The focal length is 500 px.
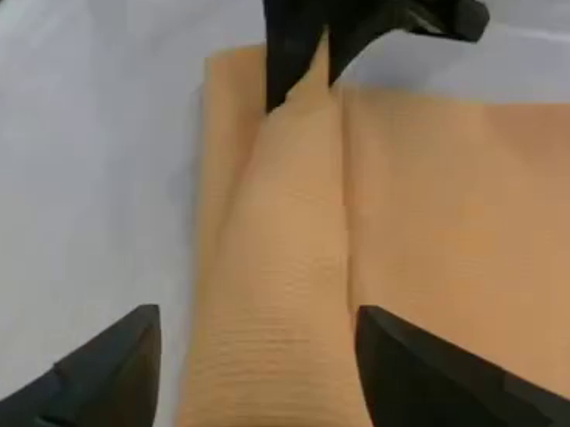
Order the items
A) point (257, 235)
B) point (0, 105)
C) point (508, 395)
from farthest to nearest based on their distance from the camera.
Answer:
point (0, 105) > point (257, 235) > point (508, 395)

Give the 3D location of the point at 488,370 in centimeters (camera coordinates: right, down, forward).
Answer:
(3.0, 2.4, 7.8)

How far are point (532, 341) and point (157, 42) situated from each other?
273 mm

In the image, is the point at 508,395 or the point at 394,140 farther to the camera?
the point at 394,140

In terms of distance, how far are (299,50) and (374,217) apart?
94mm

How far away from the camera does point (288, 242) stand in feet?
0.653

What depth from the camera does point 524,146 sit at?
31.1cm

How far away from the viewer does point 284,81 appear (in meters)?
0.267

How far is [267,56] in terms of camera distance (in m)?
0.270

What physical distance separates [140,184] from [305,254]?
0.104 m

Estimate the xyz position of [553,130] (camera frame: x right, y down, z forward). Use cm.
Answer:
(15.7, -4.8, 32.4)

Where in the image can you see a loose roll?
(273, 269)

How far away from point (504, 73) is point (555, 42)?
2.56 inches

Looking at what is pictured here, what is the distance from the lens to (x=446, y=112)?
31.7 cm

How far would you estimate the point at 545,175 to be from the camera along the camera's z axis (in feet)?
0.991

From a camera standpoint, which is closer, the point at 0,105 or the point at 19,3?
the point at 0,105

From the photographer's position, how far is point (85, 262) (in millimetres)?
221

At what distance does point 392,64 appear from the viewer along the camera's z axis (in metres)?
0.352
